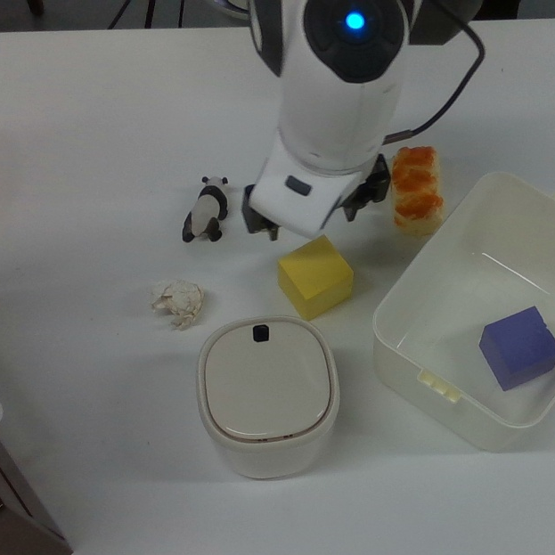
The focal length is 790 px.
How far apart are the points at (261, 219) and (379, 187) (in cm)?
12.1
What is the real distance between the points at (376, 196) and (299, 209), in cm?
18.5
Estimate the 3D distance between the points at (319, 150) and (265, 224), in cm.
20.3
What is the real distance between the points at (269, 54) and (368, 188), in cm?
24.3
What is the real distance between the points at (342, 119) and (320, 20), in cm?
6.9
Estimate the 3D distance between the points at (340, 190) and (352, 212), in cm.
19.6
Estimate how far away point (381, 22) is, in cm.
52.2
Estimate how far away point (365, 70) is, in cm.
52.2
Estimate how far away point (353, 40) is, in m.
0.518
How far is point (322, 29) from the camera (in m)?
0.517
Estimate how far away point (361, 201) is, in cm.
81.1
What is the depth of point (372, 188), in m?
0.814
